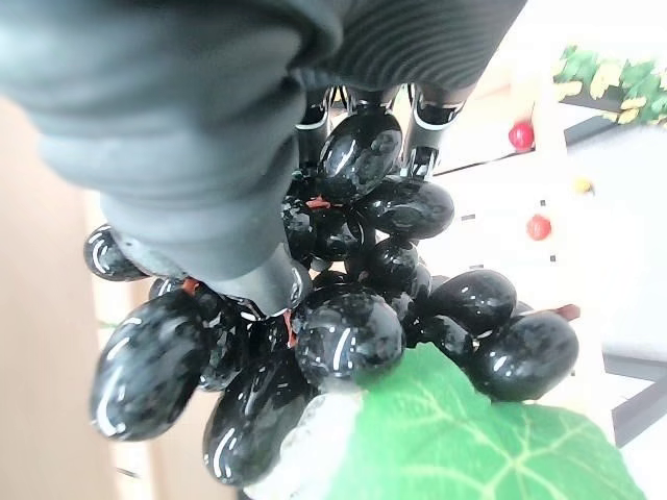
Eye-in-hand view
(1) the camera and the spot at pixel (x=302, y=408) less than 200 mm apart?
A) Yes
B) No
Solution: A
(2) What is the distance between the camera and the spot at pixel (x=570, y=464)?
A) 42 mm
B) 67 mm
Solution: B
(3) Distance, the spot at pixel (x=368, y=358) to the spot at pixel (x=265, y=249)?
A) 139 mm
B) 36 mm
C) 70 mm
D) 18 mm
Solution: B
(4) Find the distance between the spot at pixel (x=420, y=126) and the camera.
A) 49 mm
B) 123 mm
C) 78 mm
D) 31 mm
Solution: B
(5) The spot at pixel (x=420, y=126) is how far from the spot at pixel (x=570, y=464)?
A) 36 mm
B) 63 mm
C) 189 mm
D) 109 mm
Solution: D
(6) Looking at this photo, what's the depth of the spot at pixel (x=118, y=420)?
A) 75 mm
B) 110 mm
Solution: A
